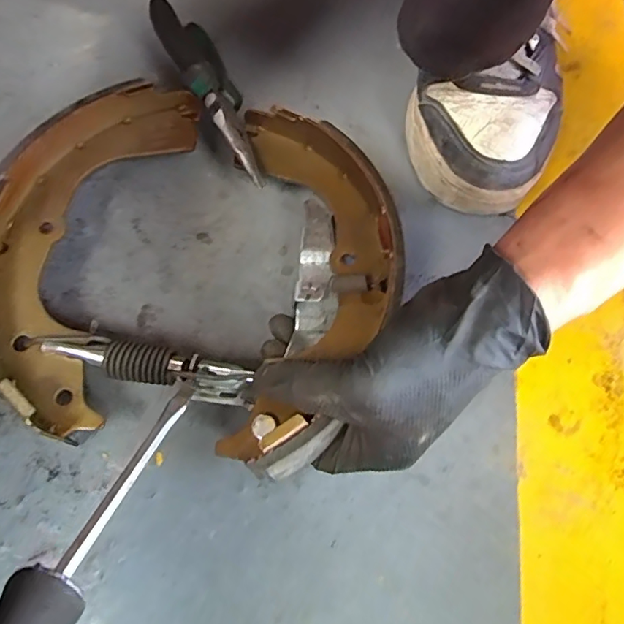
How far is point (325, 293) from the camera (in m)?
0.282
